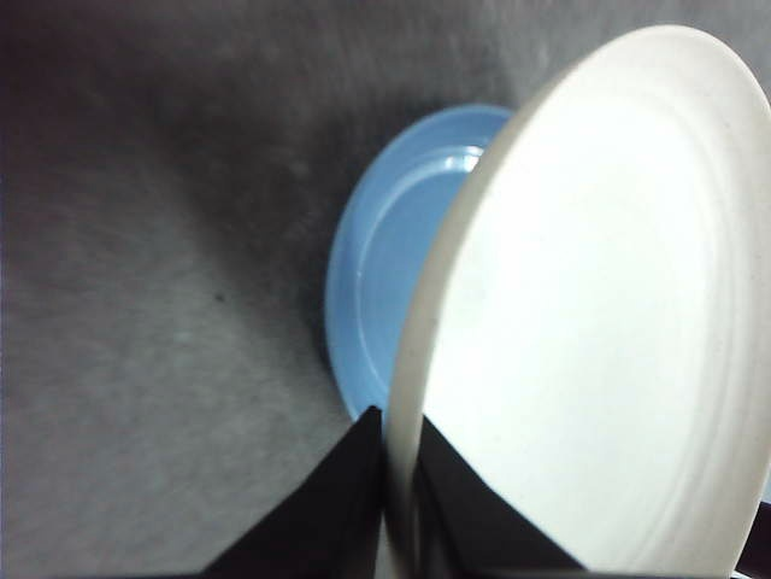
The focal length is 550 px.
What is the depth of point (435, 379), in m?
0.141
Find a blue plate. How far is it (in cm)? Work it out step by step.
Position in the image: (378, 264)
Endpoints: (335, 378), (450, 109)
Size in pixels = √((450 − 335)² + (378 − 109)²) = 293 px
True size ≈ 14.2 cm
Distance from the camera = focal length × true size ÷ size in pixels = 550 × 14.2 ÷ 293 = 26.7 cm
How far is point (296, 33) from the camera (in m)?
0.254
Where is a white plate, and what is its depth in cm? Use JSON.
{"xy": [602, 326], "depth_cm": 19.3}
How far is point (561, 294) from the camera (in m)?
0.174
